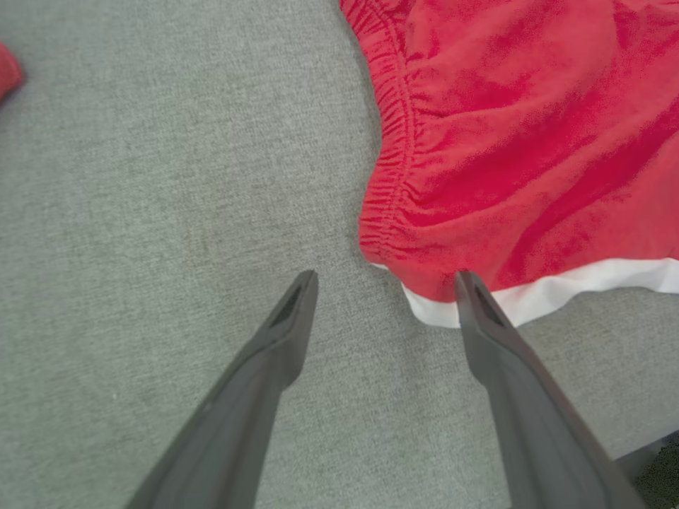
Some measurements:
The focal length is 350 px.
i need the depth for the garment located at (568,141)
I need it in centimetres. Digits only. 12.7
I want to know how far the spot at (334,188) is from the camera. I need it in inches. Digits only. 5.3
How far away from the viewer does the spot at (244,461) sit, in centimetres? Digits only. 6.5
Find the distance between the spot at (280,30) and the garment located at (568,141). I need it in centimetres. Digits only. 13.1
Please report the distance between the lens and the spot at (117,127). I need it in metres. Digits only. 0.140
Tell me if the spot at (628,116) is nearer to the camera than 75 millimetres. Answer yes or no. no
